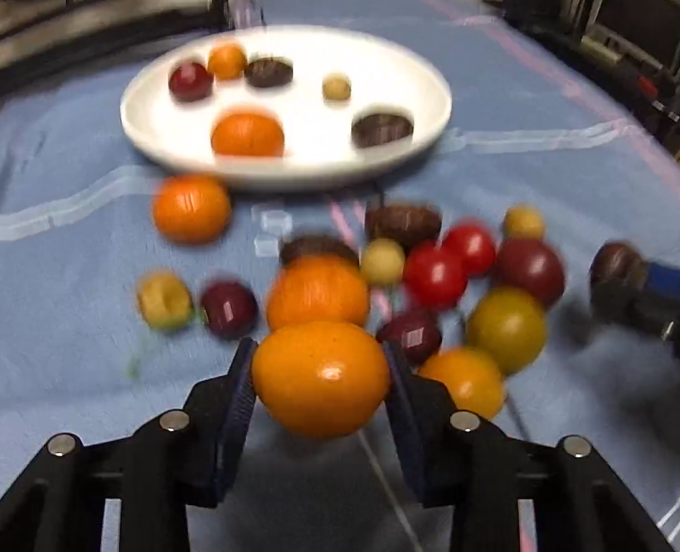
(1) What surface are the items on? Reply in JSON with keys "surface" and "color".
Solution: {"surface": "cloth with white and pink lines", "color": "blue"}
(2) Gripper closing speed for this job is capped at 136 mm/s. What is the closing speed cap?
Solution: The gripper closing speed is capped at 136 mm/s.
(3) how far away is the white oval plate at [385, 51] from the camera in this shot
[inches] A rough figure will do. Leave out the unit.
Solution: 12
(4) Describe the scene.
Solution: A gripper with dark jaws holds an orange fruit above a cloth scattered with small orange, red, dark red, yellowish and brown items. Behind them is a white plate with a few similar items on it. Part of another dark gripper-like device holding a brown item is visible at the right.
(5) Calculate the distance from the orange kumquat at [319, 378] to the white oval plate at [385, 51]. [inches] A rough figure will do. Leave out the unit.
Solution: 13
